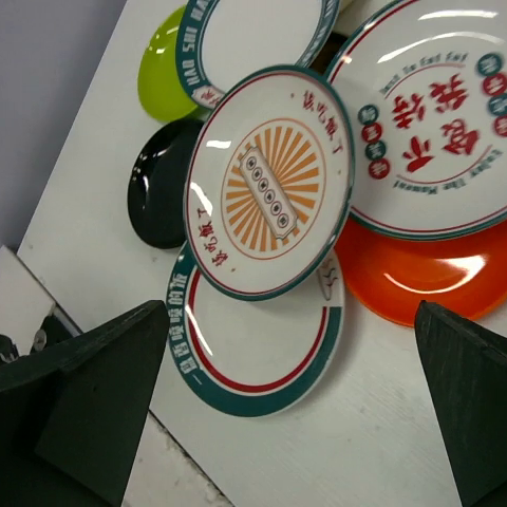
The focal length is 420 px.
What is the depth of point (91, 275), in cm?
53.9
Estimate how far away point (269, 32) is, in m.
0.41
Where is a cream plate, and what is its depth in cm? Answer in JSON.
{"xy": [467, 94], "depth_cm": 30.7}
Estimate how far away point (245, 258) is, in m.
0.37
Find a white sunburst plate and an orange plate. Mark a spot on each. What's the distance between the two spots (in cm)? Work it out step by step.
White sunburst plate: at (267, 189), depth ≈ 36.4 cm
Orange plate: at (469, 274), depth ≈ 30.1 cm
Offset in the image plane ≈ 16.6 cm
Depth offset = 36.4 - 30.1 = 6.3 cm
Distance = sqrt(offset in the image plane^2 + depth offset^2) = sqrt(16.6^2 + 6.3^2) = 17.8 cm
